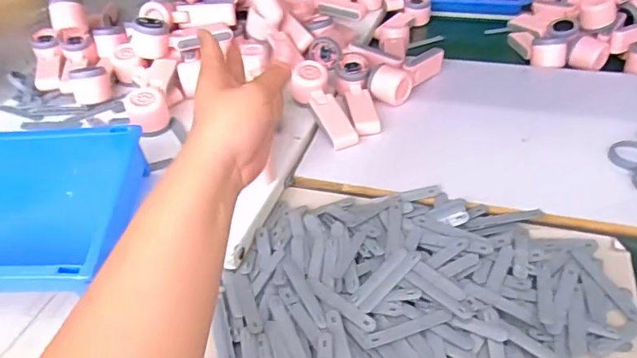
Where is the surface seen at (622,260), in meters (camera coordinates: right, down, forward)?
(0.348, 0.094, 0.542)

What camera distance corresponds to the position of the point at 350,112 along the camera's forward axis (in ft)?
2.479

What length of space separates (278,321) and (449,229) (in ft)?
0.748

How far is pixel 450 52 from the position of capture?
109.8cm

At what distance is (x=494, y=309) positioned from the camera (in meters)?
0.485

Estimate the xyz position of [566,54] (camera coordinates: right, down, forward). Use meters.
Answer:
(0.450, -0.225, 0.878)

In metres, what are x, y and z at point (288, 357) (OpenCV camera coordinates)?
(-0.029, 0.176, 0.463)

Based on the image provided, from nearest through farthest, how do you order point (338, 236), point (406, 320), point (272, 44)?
point (406, 320), point (338, 236), point (272, 44)

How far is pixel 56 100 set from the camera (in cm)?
82.4

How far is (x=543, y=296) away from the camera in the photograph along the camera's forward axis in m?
0.496

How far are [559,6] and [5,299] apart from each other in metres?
1.133

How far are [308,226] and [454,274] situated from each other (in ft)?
0.594

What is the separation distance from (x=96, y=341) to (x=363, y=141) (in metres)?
0.489

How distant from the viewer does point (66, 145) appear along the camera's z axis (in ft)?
1.971

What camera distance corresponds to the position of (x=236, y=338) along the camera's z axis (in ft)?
1.595

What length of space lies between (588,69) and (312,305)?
699mm

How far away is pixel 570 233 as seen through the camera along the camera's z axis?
0.572 metres

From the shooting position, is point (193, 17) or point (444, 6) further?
point (444, 6)

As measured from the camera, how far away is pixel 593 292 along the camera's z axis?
0.501m

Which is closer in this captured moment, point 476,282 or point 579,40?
point 476,282

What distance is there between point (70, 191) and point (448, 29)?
2.822 ft

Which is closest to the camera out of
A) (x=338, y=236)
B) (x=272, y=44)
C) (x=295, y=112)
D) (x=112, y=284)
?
(x=112, y=284)
